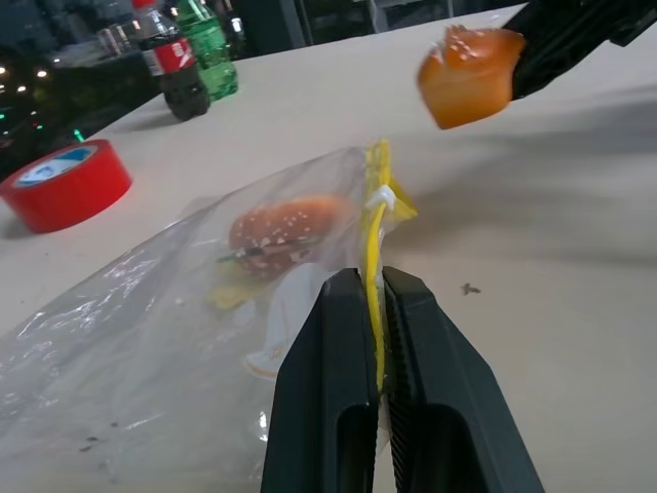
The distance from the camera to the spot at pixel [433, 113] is 6.9 in.
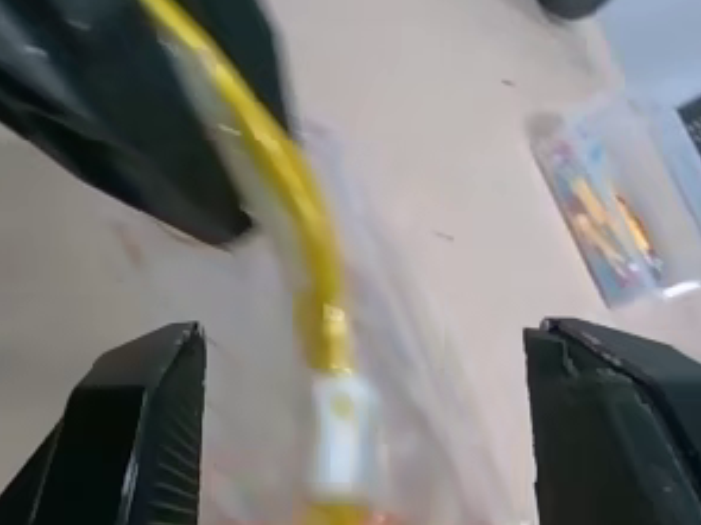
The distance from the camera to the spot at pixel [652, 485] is 2.7 in.
